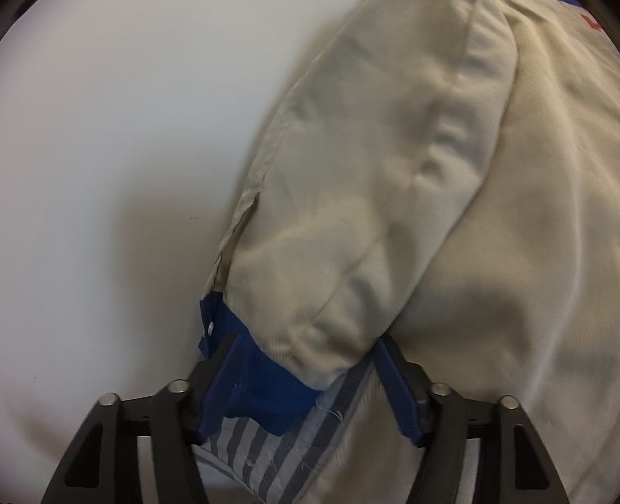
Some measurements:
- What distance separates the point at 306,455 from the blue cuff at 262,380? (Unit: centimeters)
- Roughly 4.5 centimeters
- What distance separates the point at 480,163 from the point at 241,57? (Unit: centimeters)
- Roughly 20.2 centimeters
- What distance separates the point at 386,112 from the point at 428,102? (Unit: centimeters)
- Roughly 2.5 centimeters
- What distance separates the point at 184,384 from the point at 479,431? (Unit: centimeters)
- Roughly 9.6 centimeters
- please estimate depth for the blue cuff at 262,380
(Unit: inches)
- Roughly 4.5 inches
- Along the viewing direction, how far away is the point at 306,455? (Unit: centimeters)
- Roughly 9.5 centimeters
